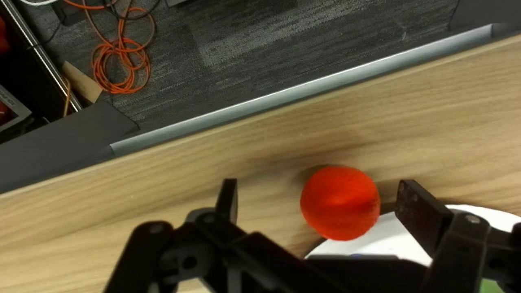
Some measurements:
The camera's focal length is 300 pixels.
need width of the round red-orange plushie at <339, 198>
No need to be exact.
4 centimeters

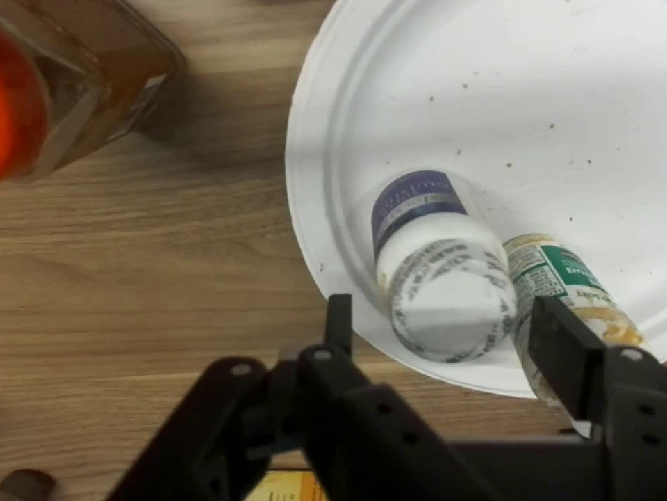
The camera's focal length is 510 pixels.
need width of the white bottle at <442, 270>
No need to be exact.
4 centimeters

